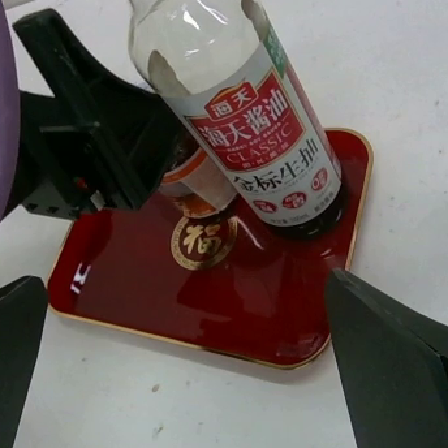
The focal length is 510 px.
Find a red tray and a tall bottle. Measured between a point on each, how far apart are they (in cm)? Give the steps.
Red tray: pixel (220, 285), depth ≈ 35.6 cm
Tall bottle: pixel (206, 47), depth ≈ 21.5 cm
Difference across the image ≈ 11.9 cm
Depth difference = 35.6 − 21.5 = 14.1 cm
Straight-line distance = √(difference across the image² + depth difference²) = √(11.9² + 14.1²) = 18.5 cm
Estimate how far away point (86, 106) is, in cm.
21.9
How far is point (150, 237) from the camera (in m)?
0.408
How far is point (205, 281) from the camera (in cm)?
36.4
